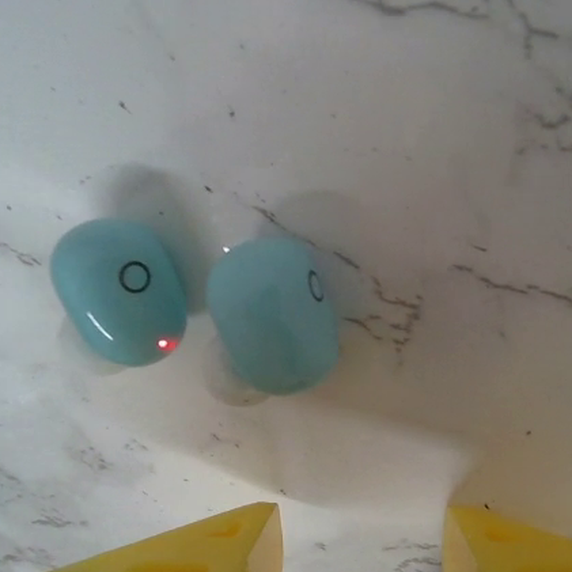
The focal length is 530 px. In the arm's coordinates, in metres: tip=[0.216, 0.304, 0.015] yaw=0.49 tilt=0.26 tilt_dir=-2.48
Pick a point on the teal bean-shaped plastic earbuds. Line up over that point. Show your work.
Teal bean-shaped plastic earbuds: pixel (272, 314)
Going straight down, the gripper lands at: (371, 511)
Gap right in the picture ≈ -0.009 m
Gap up in the picture ≈ 0.047 m
Picture right, in the arm's axes = (cos(yaw), sin(yaw)) = (cos(0.49), sin(0.49)) = (0.882, 0.471)
Picture up, in the arm's axes = (-sin(yaw), cos(yaw)) = (-0.471, 0.882)
Move = gap right × picture right + gap up × picture up = -0.009 × (0.882, 0.471) + 0.047 × (-0.471, 0.882) = (-0.030, 0.037) m
New position = tip + move = (0.216, 0.304) + (-0.030, 0.037) = (0.186, 0.341) m
Length of the move = √((-0.030)² + 0.037²) = 0.048 m
Lined up already (within 0.02 m)? 0.048 ≥ 0.02, so no
